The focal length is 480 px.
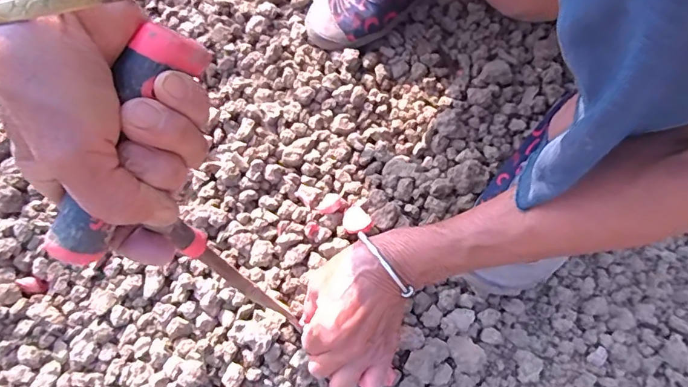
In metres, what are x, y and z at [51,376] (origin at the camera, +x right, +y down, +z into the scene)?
(-0.253, 0.158, 0.413)

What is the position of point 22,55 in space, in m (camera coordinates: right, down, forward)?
(-0.114, -0.049, 0.170)

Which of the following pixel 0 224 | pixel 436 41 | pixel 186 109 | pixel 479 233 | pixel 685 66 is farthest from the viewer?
pixel 436 41

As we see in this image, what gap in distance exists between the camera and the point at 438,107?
51.8 cm

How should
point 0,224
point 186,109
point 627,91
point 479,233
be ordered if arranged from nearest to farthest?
1. point 627,91
2. point 186,109
3. point 479,233
4. point 0,224

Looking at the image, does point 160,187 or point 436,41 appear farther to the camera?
point 436,41

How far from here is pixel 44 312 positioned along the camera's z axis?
42.6 centimetres

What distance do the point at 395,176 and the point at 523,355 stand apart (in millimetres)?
204

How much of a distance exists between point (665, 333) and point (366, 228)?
28.5 centimetres

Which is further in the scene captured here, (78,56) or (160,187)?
(160,187)

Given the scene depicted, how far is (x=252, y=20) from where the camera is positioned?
0.56m

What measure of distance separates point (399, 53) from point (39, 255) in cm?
42.5

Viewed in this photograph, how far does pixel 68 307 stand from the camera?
443 millimetres

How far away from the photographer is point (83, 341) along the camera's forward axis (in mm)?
426

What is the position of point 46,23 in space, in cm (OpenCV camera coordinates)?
(-10.6, -6.0, 17.1)

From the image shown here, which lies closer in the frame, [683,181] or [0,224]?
[683,181]

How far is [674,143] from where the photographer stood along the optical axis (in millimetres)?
271

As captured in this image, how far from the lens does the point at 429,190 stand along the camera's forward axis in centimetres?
47.4

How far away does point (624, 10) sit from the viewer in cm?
16.1

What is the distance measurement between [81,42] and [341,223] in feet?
1.02

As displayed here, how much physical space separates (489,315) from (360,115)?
0.24 metres

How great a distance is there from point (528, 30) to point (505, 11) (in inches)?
1.39

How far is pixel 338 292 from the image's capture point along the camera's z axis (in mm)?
364
